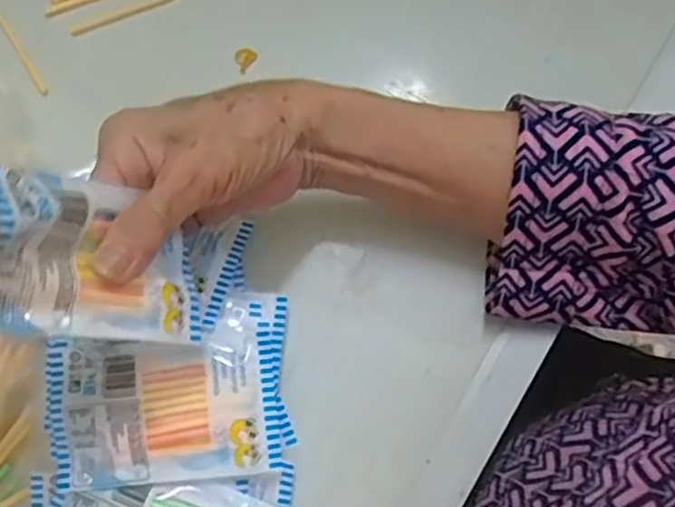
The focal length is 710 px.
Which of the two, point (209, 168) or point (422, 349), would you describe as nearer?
point (209, 168)

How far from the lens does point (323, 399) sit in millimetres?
363

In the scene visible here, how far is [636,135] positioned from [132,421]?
0.260 metres

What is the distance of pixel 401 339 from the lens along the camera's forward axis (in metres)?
0.370

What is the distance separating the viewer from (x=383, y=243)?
38.0 centimetres

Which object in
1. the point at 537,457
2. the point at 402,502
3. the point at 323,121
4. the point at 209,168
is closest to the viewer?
the point at 209,168

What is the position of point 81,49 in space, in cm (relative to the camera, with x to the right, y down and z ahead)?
(-15.4, -12.3, 42.3)

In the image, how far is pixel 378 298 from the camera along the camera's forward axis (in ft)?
1.230

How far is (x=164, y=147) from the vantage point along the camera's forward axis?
0.293 m

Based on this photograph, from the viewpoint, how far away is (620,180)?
31.9cm

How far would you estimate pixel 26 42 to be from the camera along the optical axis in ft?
1.373

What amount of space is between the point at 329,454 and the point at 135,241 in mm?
152

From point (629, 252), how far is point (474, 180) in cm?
7.7

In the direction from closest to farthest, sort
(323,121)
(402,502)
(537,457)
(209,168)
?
(209,168) < (323,121) < (402,502) < (537,457)

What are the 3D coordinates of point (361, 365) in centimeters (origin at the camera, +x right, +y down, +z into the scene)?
(1.2, 5.8, 36.8)

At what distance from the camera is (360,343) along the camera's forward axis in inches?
14.57

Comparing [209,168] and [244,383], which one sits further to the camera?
[244,383]

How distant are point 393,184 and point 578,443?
183mm

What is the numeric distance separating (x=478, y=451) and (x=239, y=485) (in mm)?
118

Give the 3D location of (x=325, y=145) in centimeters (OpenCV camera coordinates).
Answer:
(-0.5, -4.8, 31.9)

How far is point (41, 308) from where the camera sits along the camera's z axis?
255 millimetres

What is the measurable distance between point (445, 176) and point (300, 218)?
89 mm
